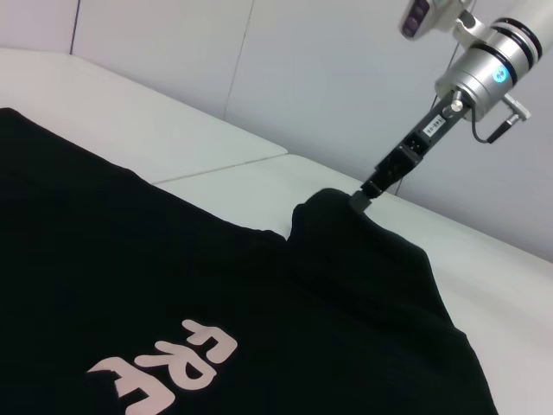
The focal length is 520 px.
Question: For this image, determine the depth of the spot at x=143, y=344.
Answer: About 0.344 m from the camera.

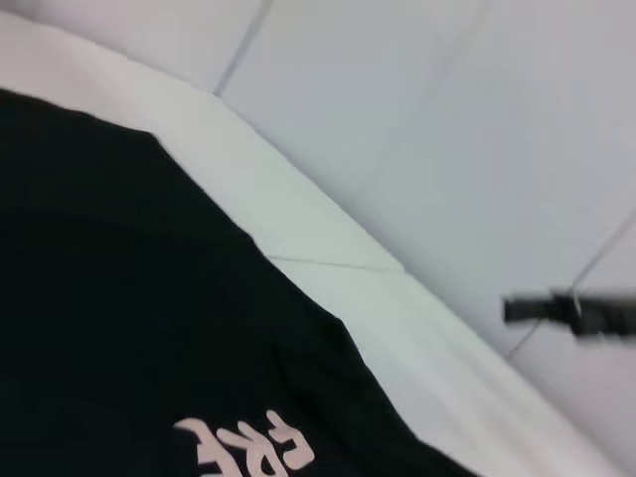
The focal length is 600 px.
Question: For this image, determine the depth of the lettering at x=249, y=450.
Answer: About 0.363 m from the camera.

